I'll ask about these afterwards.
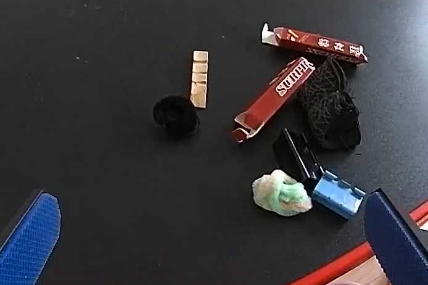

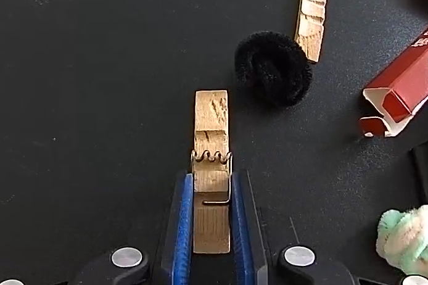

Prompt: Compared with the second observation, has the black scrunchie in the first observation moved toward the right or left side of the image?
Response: left

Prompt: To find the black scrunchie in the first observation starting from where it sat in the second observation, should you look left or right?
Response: left

